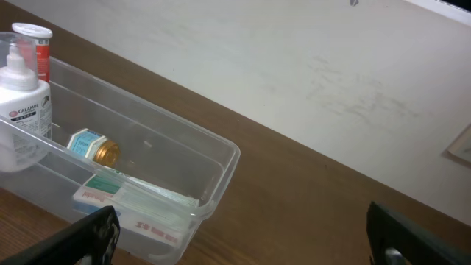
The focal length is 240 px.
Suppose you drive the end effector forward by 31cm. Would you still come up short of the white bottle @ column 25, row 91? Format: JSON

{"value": false}

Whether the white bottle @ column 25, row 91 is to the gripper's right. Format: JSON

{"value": false}

